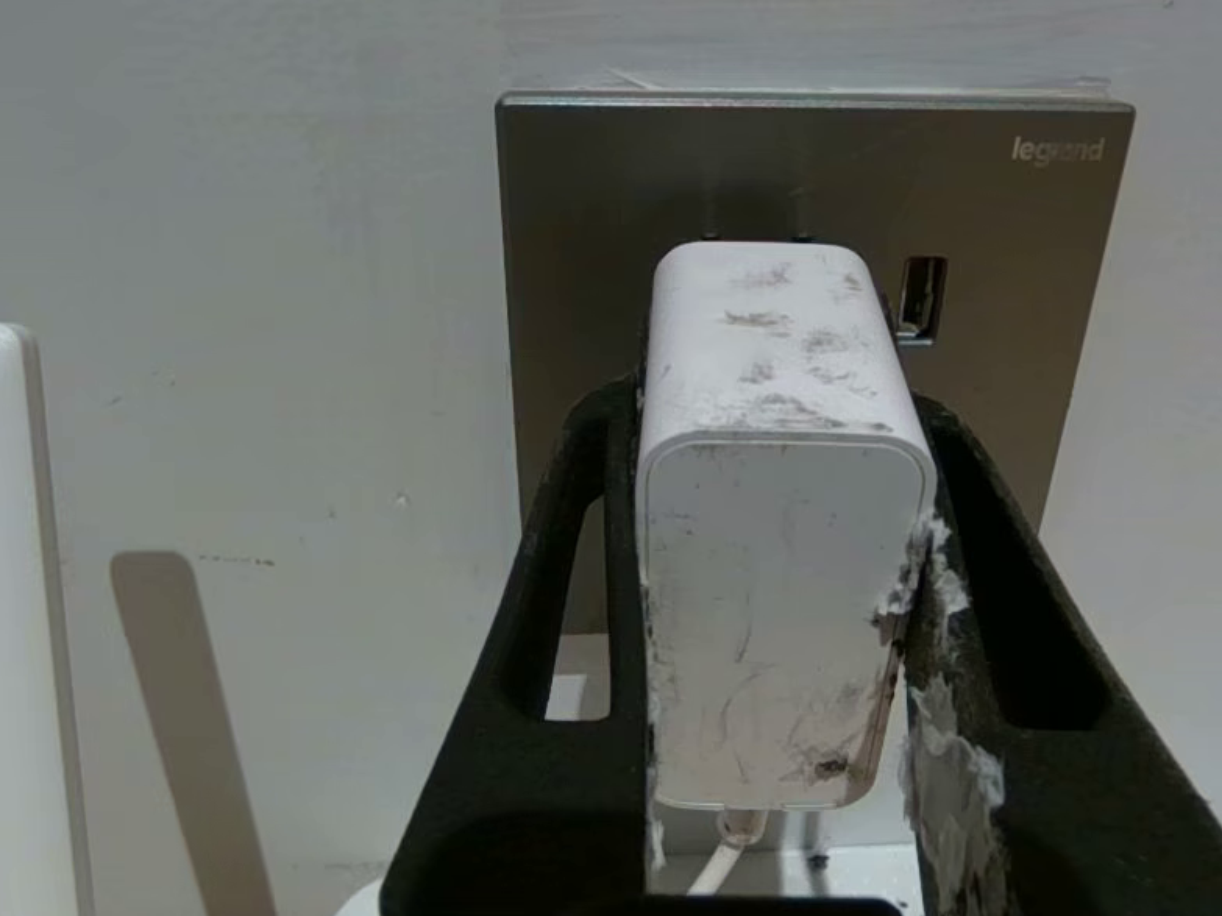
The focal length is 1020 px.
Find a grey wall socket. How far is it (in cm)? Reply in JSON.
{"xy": [1032, 247], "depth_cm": 13.5}
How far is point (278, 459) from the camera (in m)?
0.16
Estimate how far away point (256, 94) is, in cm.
13.4
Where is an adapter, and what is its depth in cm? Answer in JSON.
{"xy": [785, 589], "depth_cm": 9.1}
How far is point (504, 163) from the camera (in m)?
0.13
